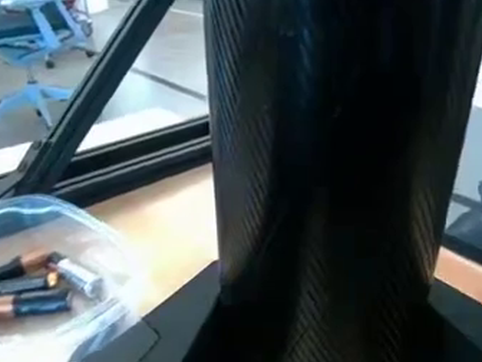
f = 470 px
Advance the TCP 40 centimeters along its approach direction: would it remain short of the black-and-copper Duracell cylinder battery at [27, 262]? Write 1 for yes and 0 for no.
0
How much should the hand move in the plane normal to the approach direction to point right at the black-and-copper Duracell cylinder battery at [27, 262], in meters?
left 0.168, then down 0.088
